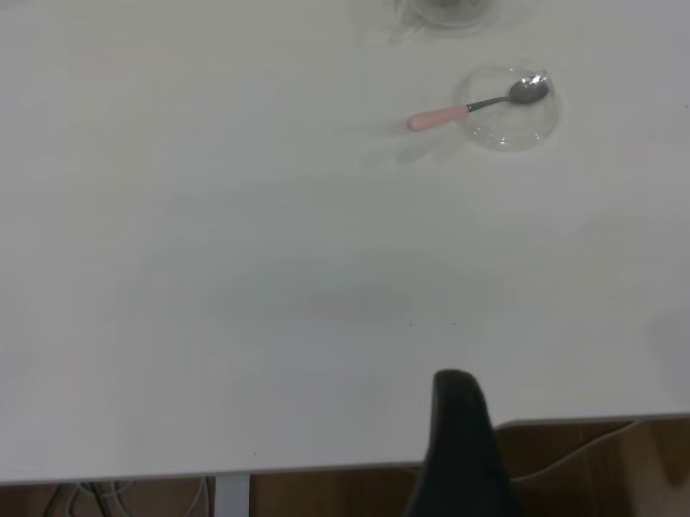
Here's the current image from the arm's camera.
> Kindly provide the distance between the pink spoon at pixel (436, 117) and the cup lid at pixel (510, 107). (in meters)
0.065 m.
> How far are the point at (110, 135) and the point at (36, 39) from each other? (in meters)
0.136 m.
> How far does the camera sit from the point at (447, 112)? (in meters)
0.567 m.
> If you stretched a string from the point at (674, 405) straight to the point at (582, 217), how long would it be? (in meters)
0.155 m.
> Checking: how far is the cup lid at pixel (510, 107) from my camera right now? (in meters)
0.570 m.
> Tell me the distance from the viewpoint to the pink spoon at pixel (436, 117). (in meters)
0.566 m.
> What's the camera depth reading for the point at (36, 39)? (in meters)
0.610 m.
